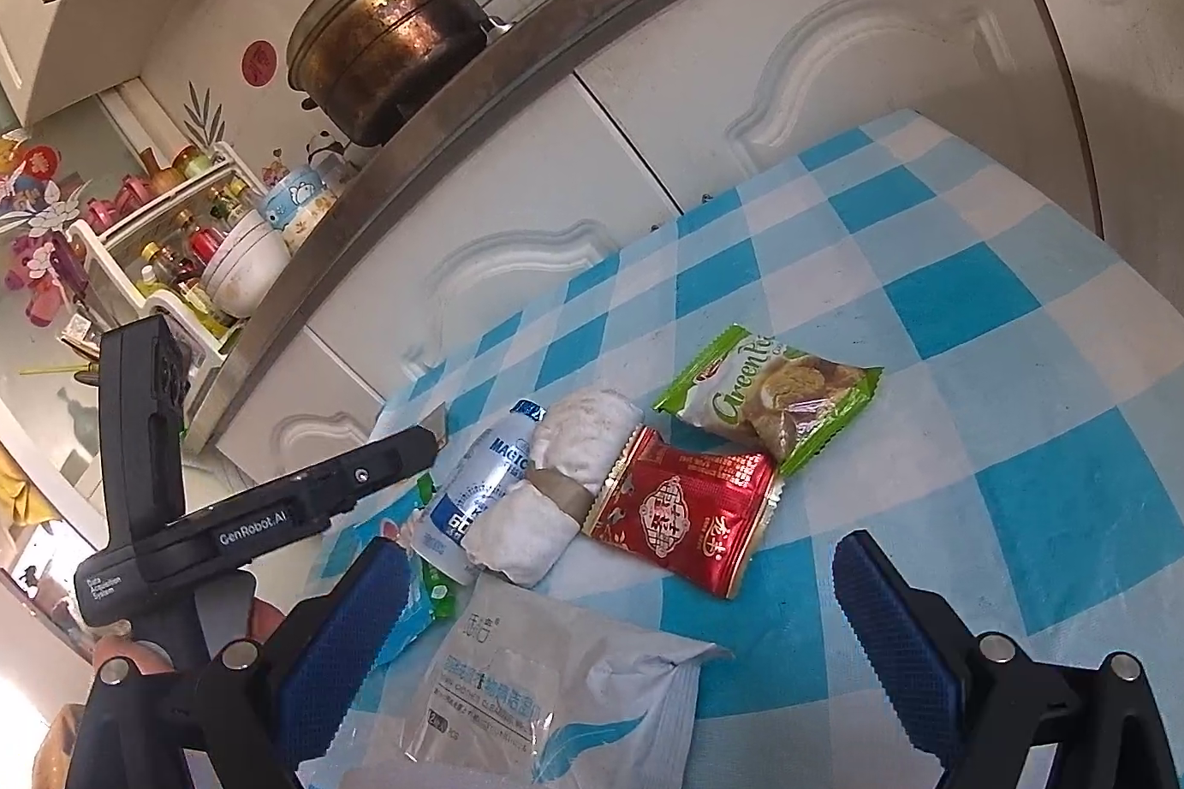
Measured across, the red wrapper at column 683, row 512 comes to 1.8 in.
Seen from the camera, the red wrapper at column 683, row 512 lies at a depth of 7.0 in.
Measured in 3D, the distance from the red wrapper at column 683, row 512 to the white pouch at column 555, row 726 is 3.3 in.
